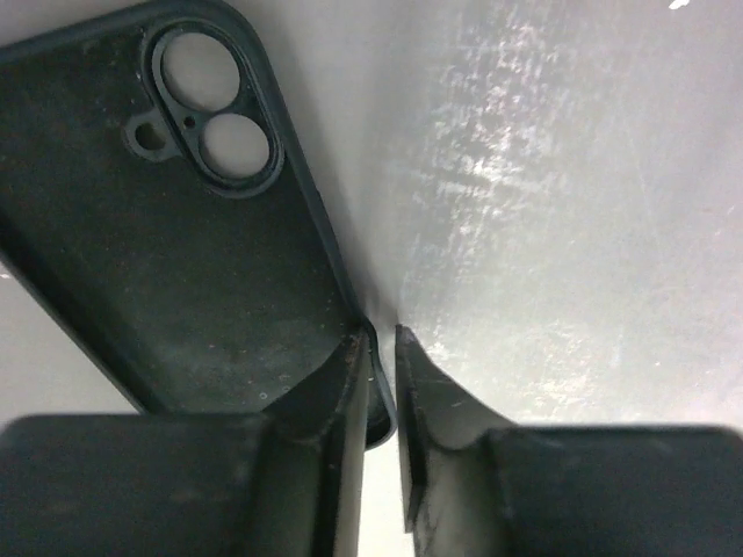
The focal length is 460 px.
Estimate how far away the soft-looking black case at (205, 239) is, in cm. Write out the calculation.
Actual size ≈ 8.5 cm
Edges: (43, 303), (318, 195)
Size in pixels = sqrt((318 - 43)^2 + (303 - 195)^2) = 295 px
Depth = focal length * actual size / size in pixels = 460 * 8.5 / 295 = 13.3 cm
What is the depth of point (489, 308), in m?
0.154
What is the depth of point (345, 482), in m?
0.080
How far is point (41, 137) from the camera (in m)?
0.104
